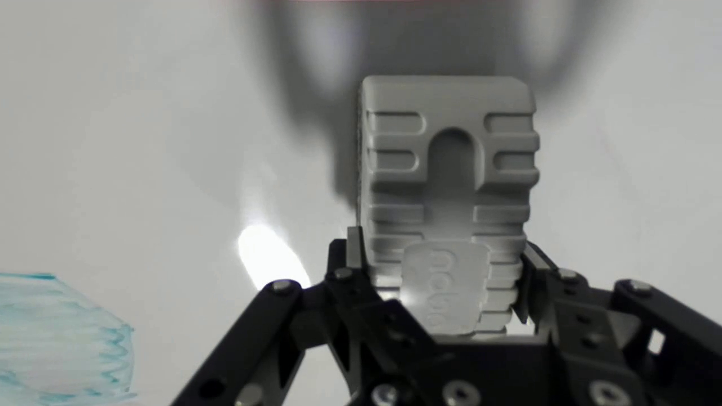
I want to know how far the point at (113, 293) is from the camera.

7.2 inches

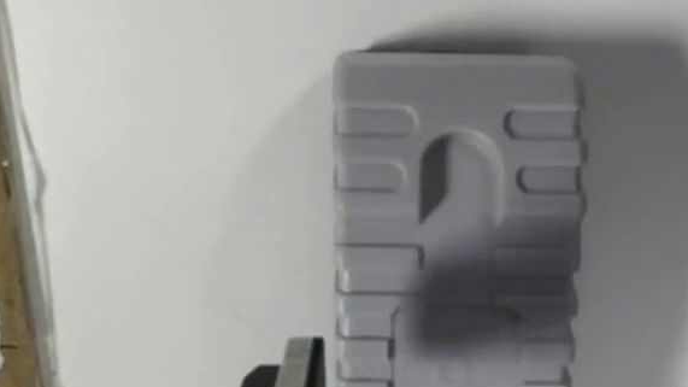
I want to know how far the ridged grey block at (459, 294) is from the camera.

6.9 inches

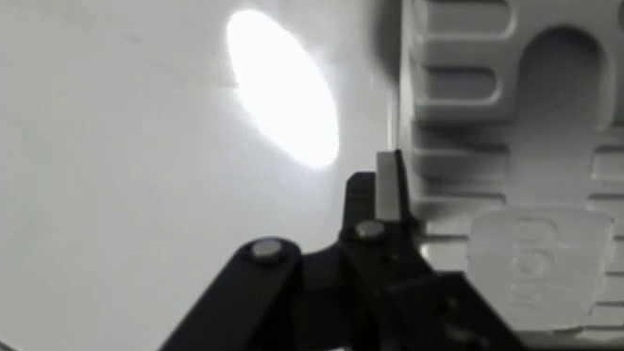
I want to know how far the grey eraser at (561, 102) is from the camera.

4.7 inches

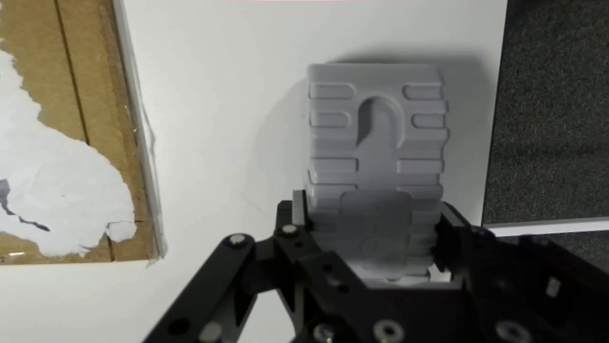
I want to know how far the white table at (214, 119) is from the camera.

7.0 inches

